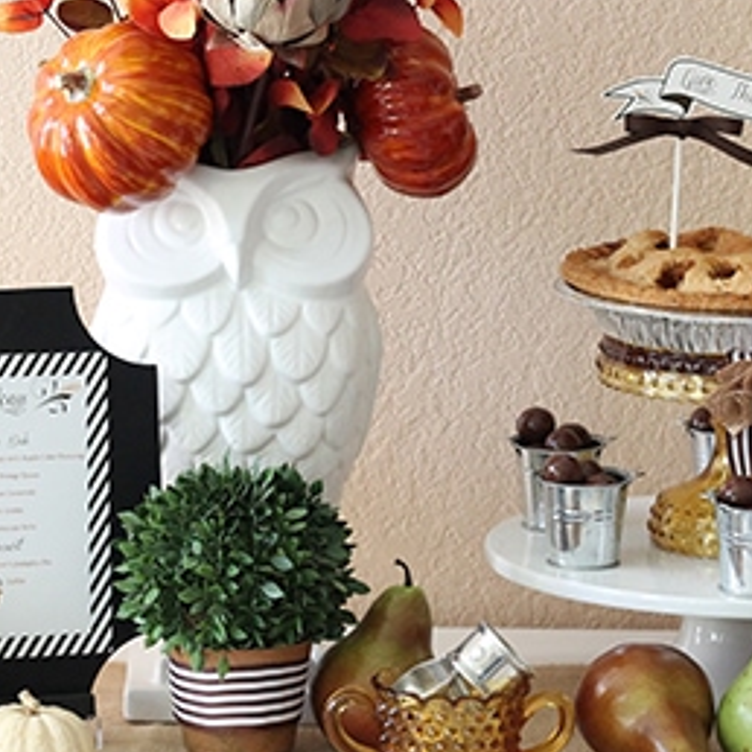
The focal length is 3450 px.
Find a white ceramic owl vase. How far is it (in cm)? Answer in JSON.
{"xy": [249, 316], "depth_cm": 205.3}
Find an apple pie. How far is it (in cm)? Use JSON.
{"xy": [735, 275], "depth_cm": 206.2}
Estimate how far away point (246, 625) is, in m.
1.984
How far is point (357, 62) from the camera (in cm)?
203.8
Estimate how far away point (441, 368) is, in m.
2.356
